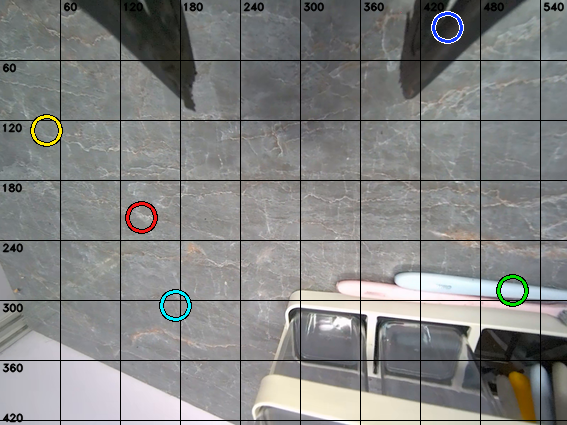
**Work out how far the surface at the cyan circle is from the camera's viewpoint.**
299 millimetres.

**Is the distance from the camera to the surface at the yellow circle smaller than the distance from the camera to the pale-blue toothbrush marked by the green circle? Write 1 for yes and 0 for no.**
0

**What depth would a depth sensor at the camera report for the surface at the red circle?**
255 millimetres.

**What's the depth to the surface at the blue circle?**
64 millimetres.

